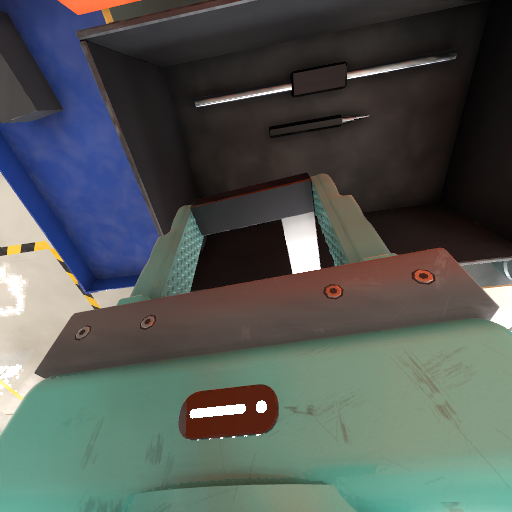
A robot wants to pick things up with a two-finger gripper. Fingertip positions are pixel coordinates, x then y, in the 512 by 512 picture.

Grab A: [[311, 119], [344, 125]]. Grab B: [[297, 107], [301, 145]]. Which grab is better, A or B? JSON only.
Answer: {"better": "B", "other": "too_narrow"}

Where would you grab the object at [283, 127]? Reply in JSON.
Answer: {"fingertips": [[317, 105], [318, 141]]}

